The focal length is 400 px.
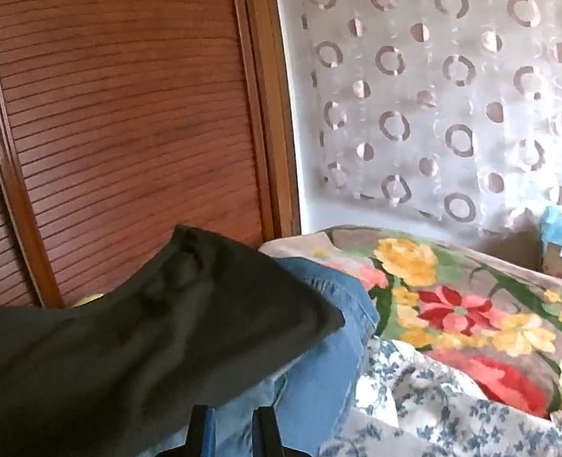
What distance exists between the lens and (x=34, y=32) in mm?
630

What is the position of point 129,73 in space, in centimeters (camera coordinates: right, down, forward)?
(-31.8, -36.1, 81.8)

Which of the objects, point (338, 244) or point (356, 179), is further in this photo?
point (356, 179)

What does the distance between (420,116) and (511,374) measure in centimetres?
129.7

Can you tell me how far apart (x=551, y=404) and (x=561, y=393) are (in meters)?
0.048

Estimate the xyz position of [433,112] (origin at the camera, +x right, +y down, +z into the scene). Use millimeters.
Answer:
(669, -537, 1667)

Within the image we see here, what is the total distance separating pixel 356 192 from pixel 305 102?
0.524m

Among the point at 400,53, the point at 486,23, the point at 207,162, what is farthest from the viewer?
the point at 400,53

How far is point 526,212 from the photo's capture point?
5.089ft

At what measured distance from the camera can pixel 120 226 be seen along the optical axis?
86.2 centimetres

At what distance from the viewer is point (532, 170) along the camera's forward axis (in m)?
1.480

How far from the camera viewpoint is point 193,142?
988mm

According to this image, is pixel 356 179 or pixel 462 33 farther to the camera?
pixel 356 179

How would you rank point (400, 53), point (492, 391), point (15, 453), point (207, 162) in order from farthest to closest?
point (400, 53) → point (207, 162) → point (492, 391) → point (15, 453)

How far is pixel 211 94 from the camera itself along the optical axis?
1007mm

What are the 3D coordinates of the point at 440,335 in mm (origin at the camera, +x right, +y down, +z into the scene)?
(351, 215, 816)

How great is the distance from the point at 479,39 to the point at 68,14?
1.476 m

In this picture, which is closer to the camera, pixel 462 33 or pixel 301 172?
pixel 462 33

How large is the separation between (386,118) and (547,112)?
741mm

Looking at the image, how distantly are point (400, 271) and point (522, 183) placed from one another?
0.909 meters

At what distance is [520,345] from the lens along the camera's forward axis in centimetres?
76.7

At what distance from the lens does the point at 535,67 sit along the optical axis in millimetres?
1321

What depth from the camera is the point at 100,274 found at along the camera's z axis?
83.2 centimetres
